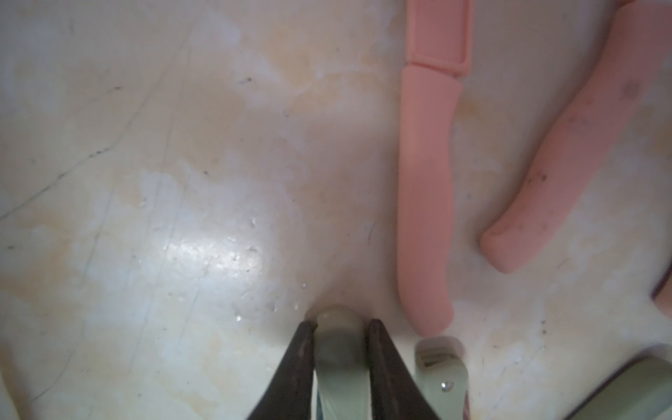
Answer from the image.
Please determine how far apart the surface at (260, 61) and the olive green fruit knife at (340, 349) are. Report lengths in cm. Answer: 9.3
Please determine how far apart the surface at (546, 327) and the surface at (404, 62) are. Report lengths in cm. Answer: 12.4
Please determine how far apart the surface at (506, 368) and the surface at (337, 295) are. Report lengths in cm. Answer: 9.1
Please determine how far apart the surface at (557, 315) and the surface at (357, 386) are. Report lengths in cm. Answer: 9.5
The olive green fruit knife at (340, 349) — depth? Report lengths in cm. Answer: 8.4
